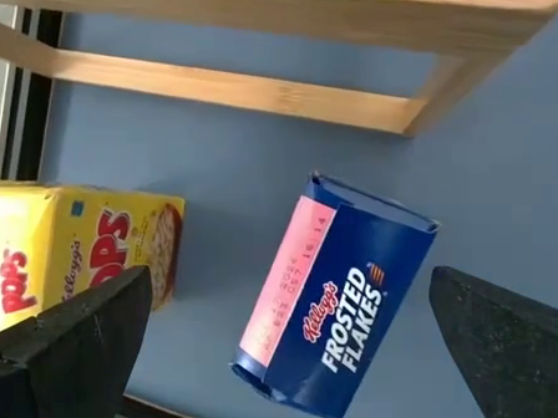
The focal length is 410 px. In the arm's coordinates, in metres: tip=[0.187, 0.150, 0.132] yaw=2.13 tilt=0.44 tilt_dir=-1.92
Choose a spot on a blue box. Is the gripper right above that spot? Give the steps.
Blue box: at (334, 310)
Where the gripper would land: (301, 276)
Gap right in the image ≈ 0.009 m
Gap up in the image ≈ -0.009 m
Image right, in the arm's axes = (cos(yaw), sin(yaw)) = (cos(2.13), sin(2.13)) = (-0.531, 0.848)
Image up, in the arm's axes = (-sin(yaw), cos(yaw)) = (-0.848, -0.531)
Move = gap right × image right + gap up × image up = 0.009 × (-0.531, 0.848) + (-0.009) × (-0.848, -0.531) = (0.003, 0.012) m
Target = tip + move = (0.187, 0.150) + (0.003, 0.012) = (0.190, 0.162) m
Length of the move = √(0.003² + 0.012²) = 0.012 m
Lined up (within 0.02 m)? 0.012 < 0.02, so yes
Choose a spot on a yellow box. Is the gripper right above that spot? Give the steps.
Yellow box: at (67, 254)
Where the gripper would land: (301, 276)
Gap right in the image ≈ -0.097 m
Gap up in the image ≈ 0.003 m
Image right, in the arm's axes = (cos(yaw), sin(yaw)) = (cos(2.13), sin(2.13)) = (-0.531, 0.848)
Image up, in the arm's axes = (-sin(yaw), cos(yaw)) = (-0.848, -0.531)
Move = gap right × image right + gap up × image up = -0.097 × (-0.531, 0.848) + 0.003 × (-0.848, -0.531) = (0.049, -0.084) m
Target = tip + move = (0.187, 0.150) + (0.049, -0.084) = (0.236, 0.066) m
Length of the move = √(0.049² + (-0.084)²) = 0.097 m
Lined up (within 0.02 m)? 0.097 ≥ 0.02, so no
